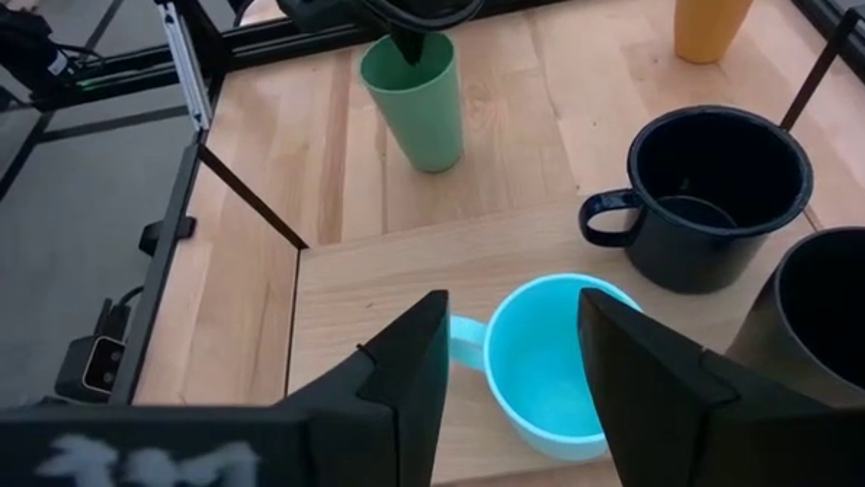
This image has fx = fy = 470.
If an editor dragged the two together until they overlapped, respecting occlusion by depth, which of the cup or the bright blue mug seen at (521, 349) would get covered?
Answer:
the cup
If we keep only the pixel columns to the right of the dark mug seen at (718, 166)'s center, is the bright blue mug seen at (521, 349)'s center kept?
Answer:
no
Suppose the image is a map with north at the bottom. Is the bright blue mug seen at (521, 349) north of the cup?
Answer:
yes
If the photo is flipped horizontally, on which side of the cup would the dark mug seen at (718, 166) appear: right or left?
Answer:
left
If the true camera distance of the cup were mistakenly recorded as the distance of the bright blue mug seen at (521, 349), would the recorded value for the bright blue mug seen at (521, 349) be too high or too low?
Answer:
too high
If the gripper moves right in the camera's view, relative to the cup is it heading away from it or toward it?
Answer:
away from it
